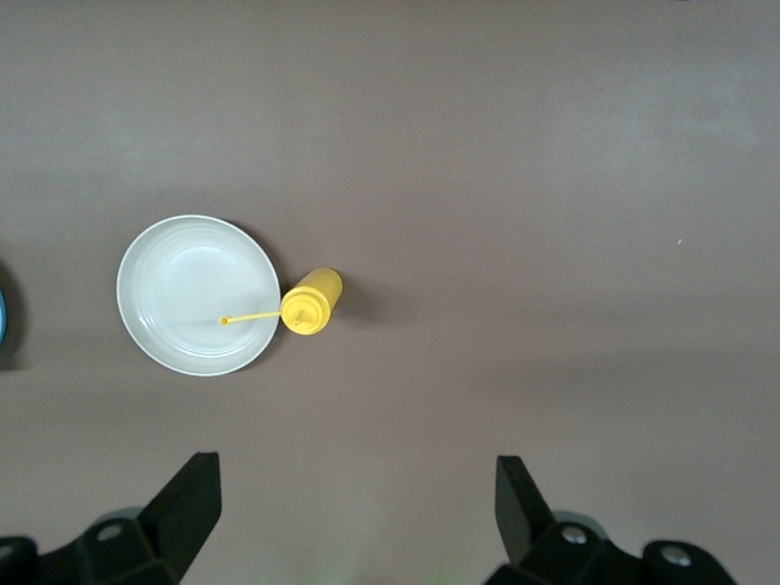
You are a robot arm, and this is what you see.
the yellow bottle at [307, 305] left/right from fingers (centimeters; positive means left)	+6.6
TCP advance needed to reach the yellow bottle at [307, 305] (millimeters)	279
